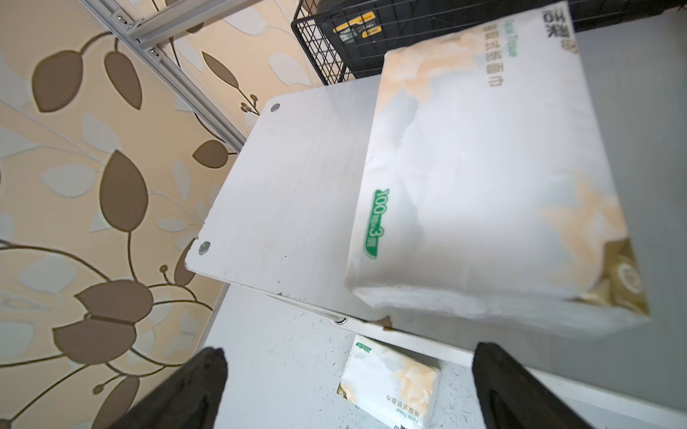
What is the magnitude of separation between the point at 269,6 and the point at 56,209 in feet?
1.561

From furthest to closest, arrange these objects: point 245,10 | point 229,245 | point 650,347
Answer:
point 245,10, point 229,245, point 650,347

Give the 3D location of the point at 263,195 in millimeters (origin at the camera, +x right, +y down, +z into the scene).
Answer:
(-71, -16, 231)

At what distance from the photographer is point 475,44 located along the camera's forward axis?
13.1 cm

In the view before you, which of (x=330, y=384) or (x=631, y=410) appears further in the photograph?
(x=330, y=384)

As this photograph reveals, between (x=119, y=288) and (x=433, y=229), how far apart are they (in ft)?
2.165

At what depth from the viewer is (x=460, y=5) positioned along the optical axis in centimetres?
16.1

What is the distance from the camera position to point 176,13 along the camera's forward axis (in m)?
0.453

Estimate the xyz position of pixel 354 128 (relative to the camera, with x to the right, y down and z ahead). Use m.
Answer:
(0.010, -0.068, 0.221)

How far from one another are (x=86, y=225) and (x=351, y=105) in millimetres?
545

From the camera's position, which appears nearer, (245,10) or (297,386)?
(245,10)

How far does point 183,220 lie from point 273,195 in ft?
1.677

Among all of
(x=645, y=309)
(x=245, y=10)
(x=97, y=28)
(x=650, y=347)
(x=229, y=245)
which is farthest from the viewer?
(x=97, y=28)

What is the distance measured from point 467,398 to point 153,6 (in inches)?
32.08

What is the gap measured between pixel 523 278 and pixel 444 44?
121 millimetres

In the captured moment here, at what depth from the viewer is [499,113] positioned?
109mm

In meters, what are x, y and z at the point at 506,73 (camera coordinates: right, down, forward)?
(0.074, -0.059, 0.117)

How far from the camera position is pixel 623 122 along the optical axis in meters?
0.138

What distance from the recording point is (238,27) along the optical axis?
43.7cm

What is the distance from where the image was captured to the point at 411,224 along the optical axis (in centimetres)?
10.2

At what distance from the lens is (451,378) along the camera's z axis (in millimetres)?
398

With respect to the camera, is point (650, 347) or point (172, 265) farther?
point (172, 265)

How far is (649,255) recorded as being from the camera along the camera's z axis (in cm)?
11.0
